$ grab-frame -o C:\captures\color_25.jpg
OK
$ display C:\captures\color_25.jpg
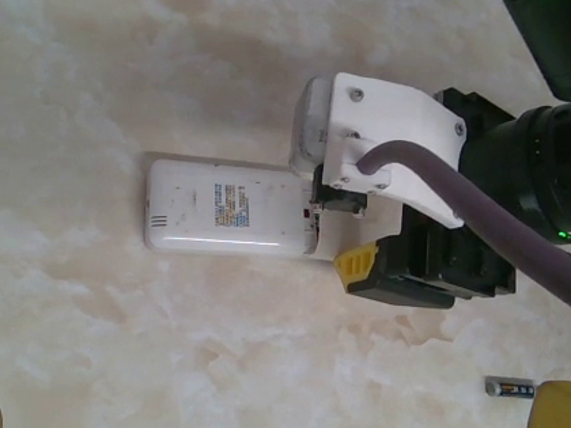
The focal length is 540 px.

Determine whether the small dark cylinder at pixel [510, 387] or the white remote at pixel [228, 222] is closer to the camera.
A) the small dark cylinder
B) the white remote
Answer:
B
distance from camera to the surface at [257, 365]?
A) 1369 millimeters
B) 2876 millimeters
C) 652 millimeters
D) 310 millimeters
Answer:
D
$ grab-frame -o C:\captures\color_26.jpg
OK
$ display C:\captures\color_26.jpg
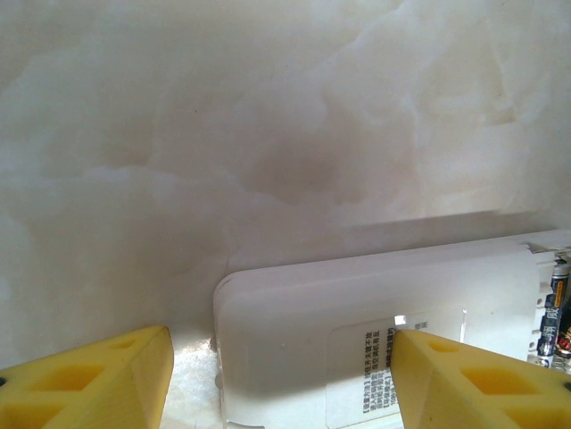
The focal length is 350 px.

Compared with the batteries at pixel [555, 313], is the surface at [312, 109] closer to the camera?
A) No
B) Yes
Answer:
B
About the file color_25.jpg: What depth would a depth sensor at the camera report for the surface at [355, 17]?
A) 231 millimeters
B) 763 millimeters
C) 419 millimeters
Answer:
C
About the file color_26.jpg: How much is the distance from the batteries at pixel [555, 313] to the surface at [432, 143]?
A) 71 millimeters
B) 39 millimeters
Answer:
A
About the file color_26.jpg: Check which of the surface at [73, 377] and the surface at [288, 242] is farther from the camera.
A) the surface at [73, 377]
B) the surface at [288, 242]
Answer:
B
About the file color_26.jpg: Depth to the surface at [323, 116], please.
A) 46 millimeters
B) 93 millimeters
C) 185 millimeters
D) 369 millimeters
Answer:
B
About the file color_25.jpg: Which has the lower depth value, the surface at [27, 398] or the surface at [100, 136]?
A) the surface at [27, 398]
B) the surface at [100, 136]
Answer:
A
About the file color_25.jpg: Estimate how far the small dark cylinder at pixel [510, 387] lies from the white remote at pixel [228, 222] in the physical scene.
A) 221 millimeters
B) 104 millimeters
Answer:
A
